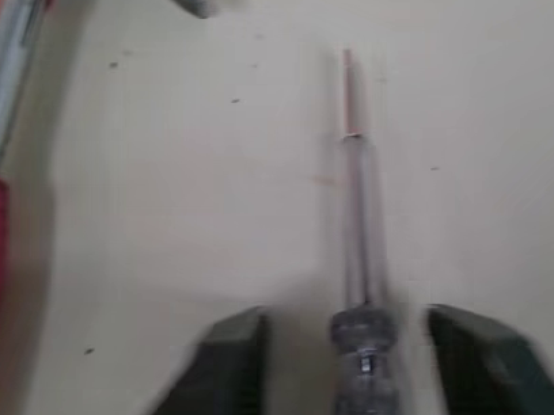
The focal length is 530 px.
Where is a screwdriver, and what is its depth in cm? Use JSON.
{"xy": [364, 327], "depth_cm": 9.2}
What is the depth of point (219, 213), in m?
0.109
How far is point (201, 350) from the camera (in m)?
0.081
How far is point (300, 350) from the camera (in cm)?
10.3
